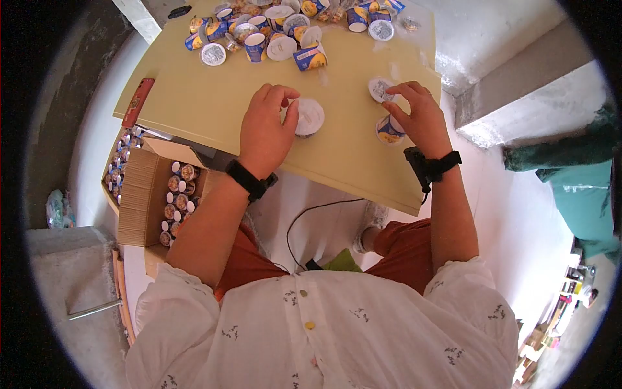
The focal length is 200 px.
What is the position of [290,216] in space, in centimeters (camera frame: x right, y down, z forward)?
(-13.9, 9.4, 79.9)

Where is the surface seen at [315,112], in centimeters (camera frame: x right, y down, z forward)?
(-1.6, -14.4, 33.3)

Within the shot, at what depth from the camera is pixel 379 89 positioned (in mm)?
383

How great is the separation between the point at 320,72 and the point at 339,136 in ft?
0.53

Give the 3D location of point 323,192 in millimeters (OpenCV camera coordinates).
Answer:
(-4, -2, 821)

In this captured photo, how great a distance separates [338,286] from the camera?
261 millimetres

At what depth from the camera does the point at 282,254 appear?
0.77m

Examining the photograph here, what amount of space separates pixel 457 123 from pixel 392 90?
0.90 metres

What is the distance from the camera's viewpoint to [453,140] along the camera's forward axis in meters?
0.94

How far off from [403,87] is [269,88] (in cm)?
22.4

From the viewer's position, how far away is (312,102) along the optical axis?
0.33 m

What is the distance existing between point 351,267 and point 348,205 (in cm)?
35.1

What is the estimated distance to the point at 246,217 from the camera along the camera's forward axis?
0.77 meters

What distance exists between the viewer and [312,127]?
336 mm

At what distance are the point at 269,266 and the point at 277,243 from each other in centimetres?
37.7

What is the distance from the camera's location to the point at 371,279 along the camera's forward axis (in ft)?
0.92

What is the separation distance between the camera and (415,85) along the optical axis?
0.28m
